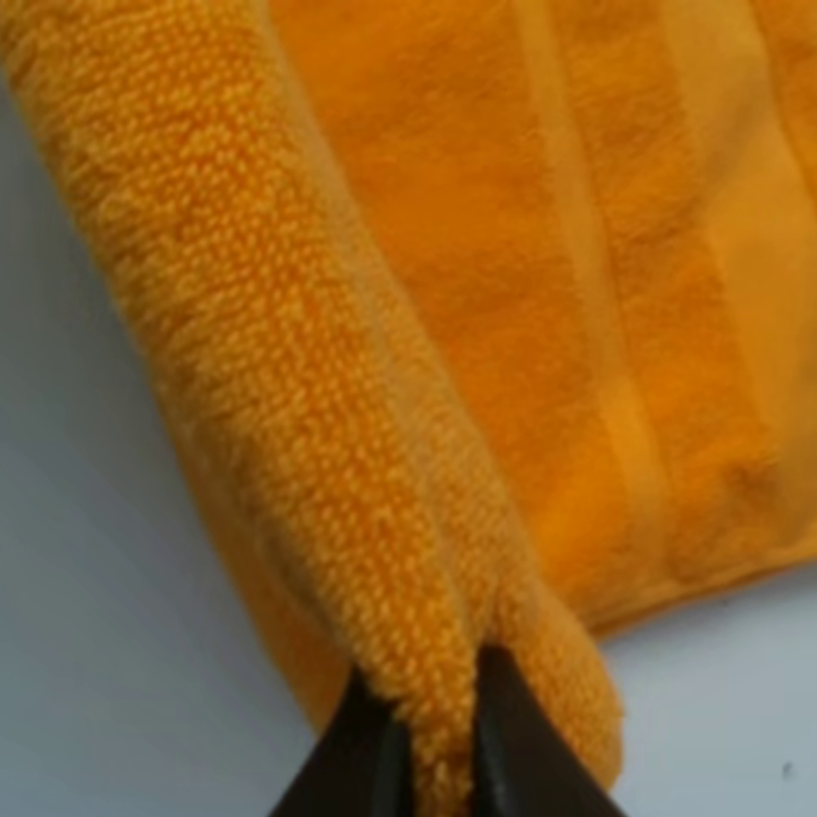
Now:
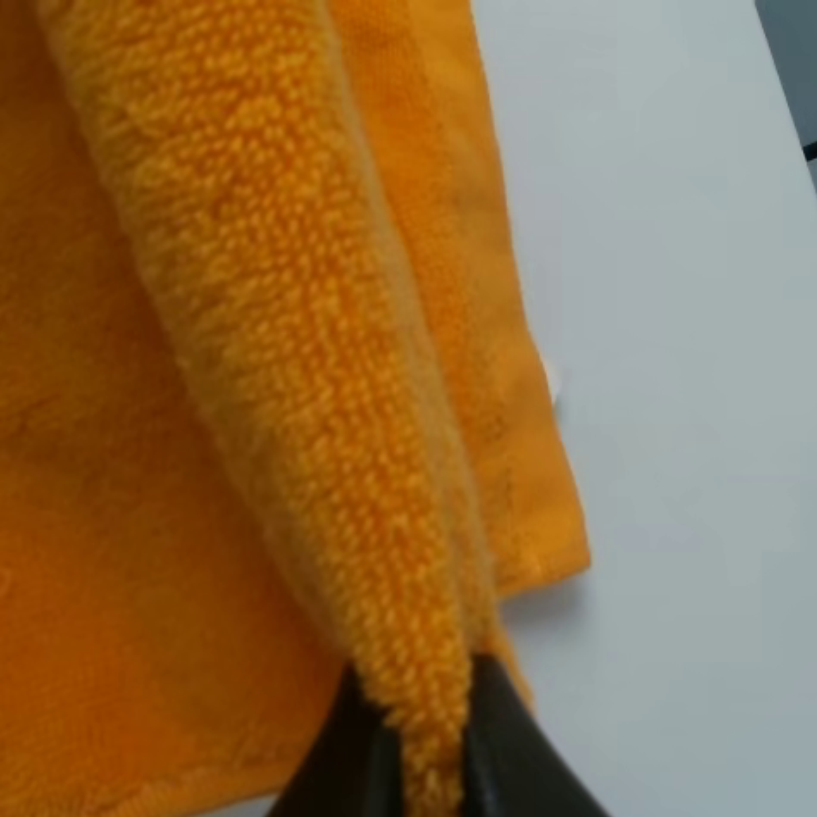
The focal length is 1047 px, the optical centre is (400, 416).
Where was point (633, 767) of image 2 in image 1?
out of view
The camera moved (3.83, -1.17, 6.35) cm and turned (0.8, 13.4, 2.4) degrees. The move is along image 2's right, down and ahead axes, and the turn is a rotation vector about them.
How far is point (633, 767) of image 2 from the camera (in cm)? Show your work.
In image 1: out of view, so can't triangulate
Estimated depth: about 27.0 cm
